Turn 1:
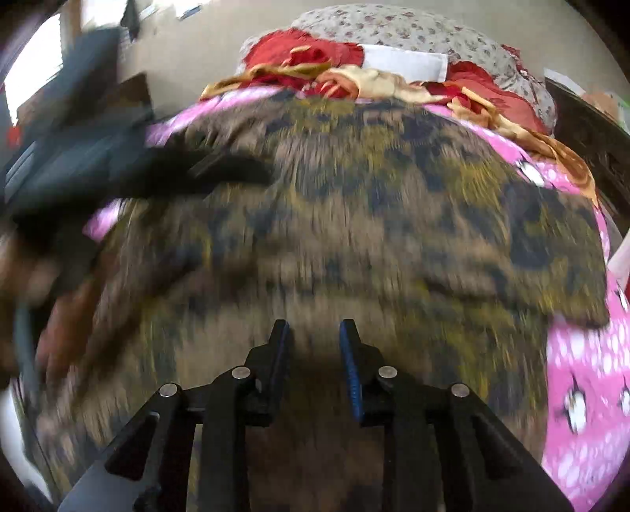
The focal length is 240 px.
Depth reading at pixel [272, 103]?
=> 24.5 cm.
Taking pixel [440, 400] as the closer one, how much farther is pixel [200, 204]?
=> 12.2 cm.
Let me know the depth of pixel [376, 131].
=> 19.9 cm.
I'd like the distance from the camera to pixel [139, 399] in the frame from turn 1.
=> 9.8 cm.
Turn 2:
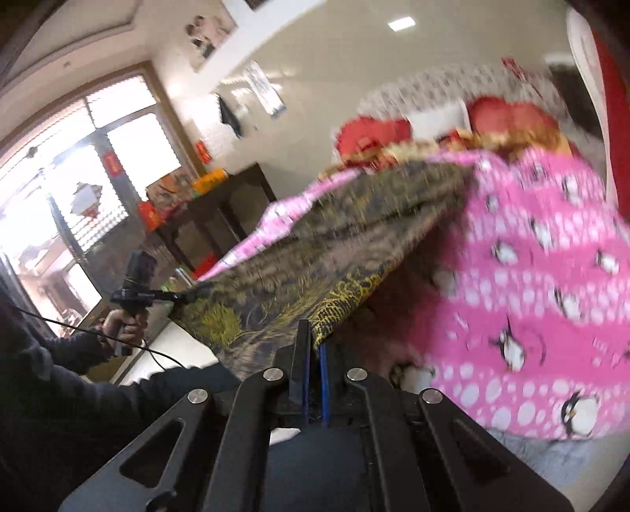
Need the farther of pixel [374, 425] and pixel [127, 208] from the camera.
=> Pixel [127, 208].
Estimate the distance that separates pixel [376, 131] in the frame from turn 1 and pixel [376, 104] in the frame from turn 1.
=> 5.9 cm.
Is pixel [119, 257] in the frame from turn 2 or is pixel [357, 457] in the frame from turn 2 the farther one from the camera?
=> Pixel [119, 257] in the frame from turn 2.
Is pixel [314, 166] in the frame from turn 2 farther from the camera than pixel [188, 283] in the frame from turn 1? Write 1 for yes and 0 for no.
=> 1
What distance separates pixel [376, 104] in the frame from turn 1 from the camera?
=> 22.2 cm.
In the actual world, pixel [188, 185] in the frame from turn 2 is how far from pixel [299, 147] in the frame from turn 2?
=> 118.8 cm.
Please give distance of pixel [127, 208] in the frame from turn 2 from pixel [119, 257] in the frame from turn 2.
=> 50.2 cm.
